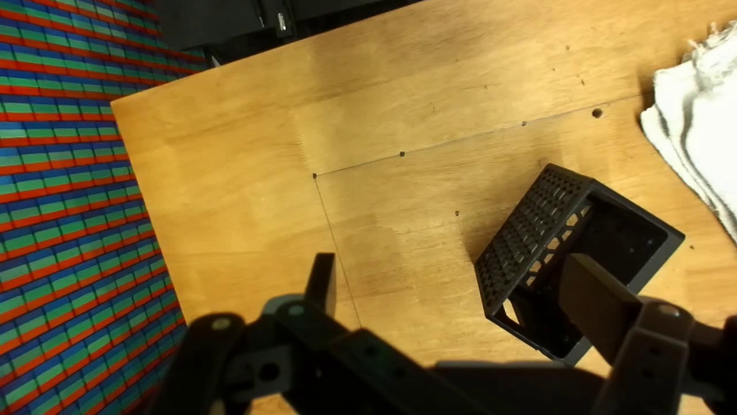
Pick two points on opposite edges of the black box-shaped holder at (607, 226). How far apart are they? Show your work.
Actual size ≈ 13.3 cm
Opposite edges: (516, 336), (620, 195)
Size in the image = √((620 - 516)² + (336 - 195)²) = 175 px
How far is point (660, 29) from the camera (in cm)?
39.5
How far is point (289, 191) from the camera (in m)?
0.489
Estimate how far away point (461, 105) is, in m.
0.438
